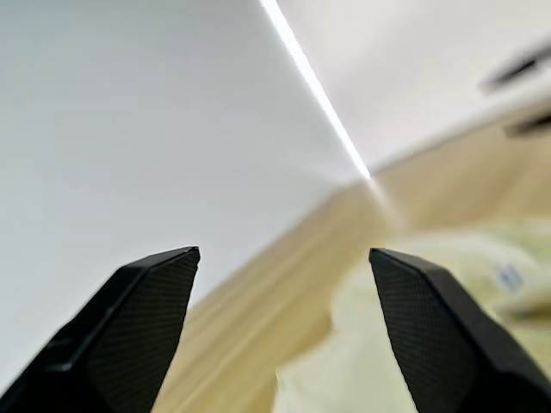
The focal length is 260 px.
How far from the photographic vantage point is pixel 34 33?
528mm

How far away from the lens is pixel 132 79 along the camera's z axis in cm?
60.3

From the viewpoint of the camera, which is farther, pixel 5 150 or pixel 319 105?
pixel 319 105

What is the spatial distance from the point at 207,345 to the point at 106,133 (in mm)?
492

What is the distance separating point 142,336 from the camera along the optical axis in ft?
0.214

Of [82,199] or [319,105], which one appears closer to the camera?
[82,199]

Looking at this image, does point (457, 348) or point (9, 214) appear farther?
point (9, 214)

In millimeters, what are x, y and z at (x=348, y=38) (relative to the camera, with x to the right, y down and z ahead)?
(203, -550, 774)

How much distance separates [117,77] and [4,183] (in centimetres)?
31.6

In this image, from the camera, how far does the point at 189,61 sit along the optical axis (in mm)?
668

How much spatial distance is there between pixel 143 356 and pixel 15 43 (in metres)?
0.782

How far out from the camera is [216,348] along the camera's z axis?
0.426m

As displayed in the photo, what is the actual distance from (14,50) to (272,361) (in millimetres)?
765

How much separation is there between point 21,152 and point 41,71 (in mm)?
178

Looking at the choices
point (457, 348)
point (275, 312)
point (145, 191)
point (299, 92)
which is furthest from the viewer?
point (299, 92)

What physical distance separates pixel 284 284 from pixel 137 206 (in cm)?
36.9

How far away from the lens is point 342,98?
884 mm

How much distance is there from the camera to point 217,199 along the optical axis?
667 mm

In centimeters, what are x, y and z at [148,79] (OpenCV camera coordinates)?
(-31.1, -34.1, 61.8)

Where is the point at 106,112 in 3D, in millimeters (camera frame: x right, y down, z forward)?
(-380, -244, 572)

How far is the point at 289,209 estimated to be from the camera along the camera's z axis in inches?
30.69

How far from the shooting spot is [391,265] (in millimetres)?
84

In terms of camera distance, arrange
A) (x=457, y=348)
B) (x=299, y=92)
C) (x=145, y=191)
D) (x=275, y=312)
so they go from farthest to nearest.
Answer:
(x=299, y=92)
(x=145, y=191)
(x=275, y=312)
(x=457, y=348)
